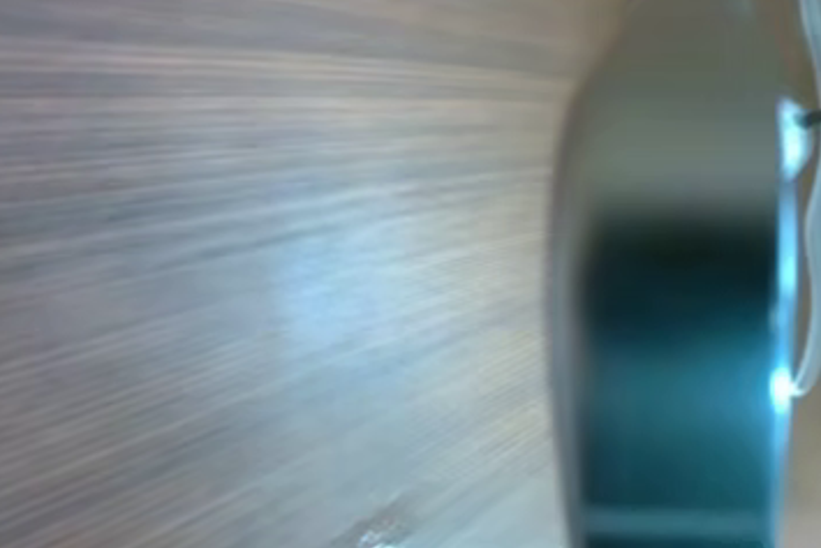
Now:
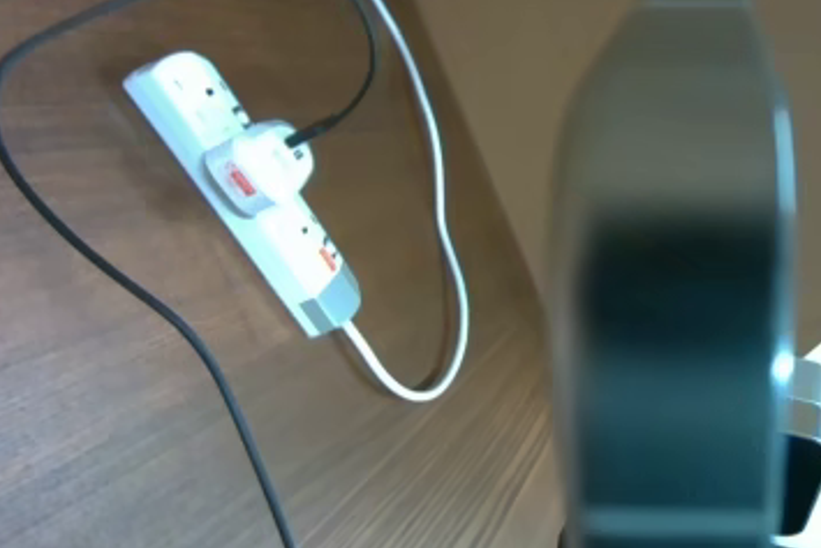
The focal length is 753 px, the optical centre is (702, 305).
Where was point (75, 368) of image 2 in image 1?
hidden
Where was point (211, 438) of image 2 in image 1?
hidden
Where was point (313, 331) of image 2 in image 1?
hidden
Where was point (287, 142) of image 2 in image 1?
[800, 119]
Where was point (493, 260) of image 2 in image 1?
out of view
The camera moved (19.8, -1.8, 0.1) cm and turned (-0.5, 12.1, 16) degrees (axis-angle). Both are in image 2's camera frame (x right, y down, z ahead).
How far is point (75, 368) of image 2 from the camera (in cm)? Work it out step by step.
Match in image 1: hidden, so can't triangulate
Estimated depth ~ 37.3 cm
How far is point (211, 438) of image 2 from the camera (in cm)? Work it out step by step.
Match in image 1: hidden, so can't triangulate
Estimated depth ~ 43.8 cm
